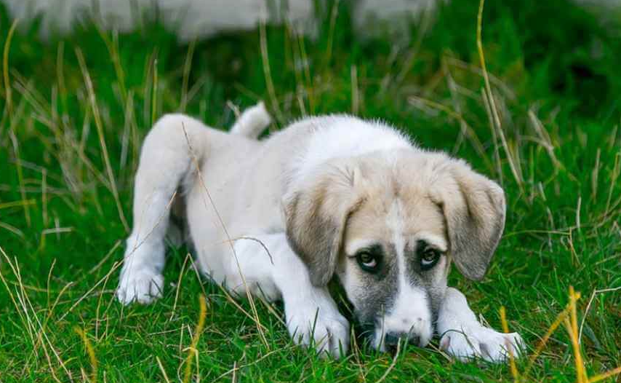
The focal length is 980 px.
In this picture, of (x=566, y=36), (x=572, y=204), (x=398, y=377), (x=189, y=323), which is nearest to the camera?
(x=398, y=377)

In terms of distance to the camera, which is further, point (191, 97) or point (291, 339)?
point (191, 97)

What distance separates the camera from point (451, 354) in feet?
12.1

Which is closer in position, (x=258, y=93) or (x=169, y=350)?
(x=169, y=350)

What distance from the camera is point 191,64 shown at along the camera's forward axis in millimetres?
6837

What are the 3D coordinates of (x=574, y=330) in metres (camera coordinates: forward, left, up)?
(3.16, -0.84, -0.44)

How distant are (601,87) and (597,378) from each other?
3449mm

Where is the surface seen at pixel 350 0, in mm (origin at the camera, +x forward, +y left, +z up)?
(6695, -270, 1302)

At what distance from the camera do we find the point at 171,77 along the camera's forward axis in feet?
21.9

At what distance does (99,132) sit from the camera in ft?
18.8

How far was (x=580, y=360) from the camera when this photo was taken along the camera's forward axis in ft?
9.65

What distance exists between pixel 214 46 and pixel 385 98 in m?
1.50

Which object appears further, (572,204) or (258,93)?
(258,93)

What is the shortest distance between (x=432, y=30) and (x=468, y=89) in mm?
639

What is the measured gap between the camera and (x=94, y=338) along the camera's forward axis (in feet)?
13.0

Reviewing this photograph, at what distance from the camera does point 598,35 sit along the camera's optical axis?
6.34 m

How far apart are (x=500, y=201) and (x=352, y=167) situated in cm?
60

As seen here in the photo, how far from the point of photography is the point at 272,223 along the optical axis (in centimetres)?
428

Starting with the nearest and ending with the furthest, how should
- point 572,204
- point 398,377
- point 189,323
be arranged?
point 398,377, point 189,323, point 572,204

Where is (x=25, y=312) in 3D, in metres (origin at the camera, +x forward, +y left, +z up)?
(4.13, 1.21, -0.51)

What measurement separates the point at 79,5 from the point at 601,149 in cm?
377

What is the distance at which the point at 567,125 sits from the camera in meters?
5.72

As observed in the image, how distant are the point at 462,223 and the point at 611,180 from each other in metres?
1.49
